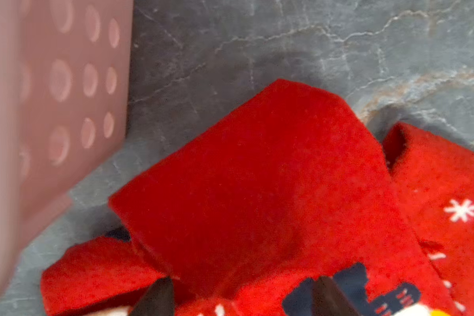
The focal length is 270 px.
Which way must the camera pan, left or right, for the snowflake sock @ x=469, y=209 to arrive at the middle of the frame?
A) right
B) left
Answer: A) right
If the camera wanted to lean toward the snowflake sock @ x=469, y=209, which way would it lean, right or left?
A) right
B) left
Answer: A) right
